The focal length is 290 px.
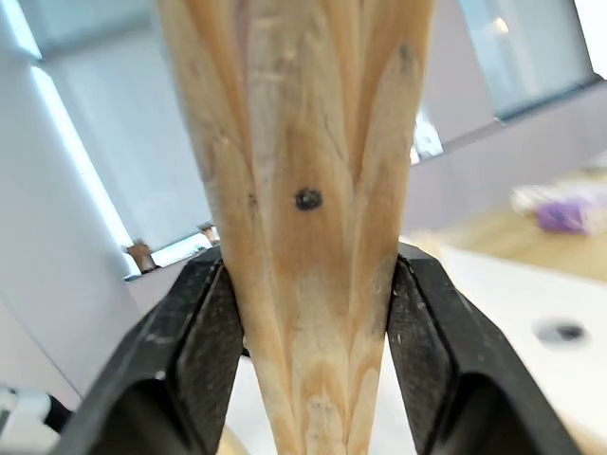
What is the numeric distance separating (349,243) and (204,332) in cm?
3.7

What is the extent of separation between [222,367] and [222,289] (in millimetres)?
19

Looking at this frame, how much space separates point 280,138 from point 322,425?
0.09 meters

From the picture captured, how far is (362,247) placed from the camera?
2.59 inches

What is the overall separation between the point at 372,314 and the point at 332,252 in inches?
0.93

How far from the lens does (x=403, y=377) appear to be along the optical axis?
0.07 meters

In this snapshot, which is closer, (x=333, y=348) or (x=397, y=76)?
(x=397, y=76)

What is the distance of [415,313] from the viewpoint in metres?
0.06

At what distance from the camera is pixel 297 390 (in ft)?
0.29

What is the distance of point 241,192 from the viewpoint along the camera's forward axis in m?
0.06

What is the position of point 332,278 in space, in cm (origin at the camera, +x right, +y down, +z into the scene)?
(0.6, 0.9, 6.9)

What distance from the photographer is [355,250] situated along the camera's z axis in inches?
2.59

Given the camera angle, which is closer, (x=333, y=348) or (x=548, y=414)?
(x=548, y=414)

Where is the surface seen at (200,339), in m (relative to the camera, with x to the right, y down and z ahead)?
(-0.022, 0.021, 0.060)

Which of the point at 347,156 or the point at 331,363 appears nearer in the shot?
the point at 347,156

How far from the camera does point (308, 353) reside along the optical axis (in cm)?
8.2

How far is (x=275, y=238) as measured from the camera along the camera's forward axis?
0.06m

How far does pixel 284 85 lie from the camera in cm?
5.2

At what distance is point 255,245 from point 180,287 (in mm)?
20

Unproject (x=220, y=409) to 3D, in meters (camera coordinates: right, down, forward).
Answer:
(-0.021, 0.041, 0.070)

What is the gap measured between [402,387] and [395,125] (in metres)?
0.06
